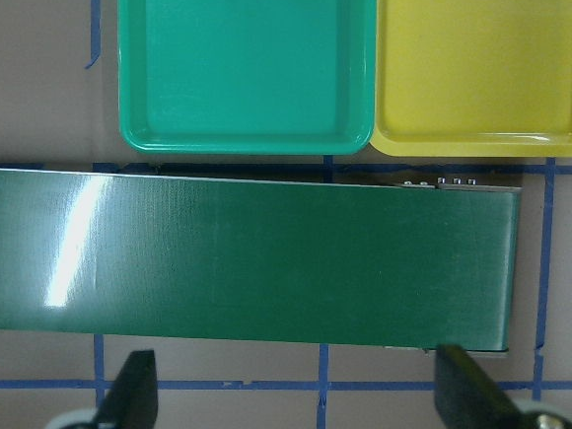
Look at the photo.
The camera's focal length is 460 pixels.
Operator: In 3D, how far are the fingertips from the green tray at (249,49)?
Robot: 371 mm
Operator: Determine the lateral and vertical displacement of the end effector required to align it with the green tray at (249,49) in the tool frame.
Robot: left: 23 mm, then up: 168 mm
